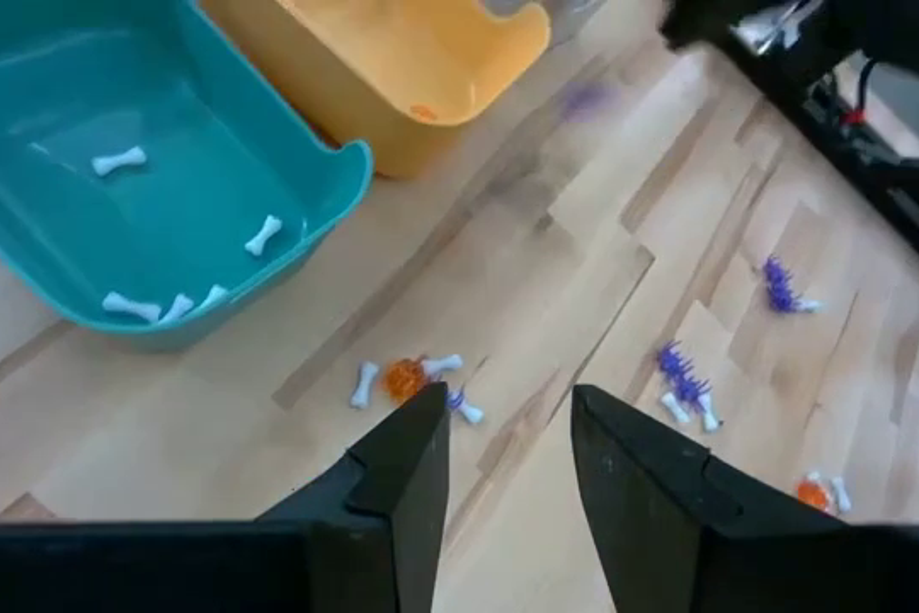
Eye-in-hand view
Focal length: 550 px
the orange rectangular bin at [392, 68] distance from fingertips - 33.1 cm.
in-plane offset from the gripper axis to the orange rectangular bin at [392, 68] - Left by 6.0 cm; up by 8.3 cm.
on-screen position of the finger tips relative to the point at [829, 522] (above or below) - Above.
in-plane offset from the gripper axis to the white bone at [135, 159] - Left by 18.2 cm; up by 3.3 cm.
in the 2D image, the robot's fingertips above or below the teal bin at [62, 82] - Below.
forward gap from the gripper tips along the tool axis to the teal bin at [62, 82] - 21.5 cm.
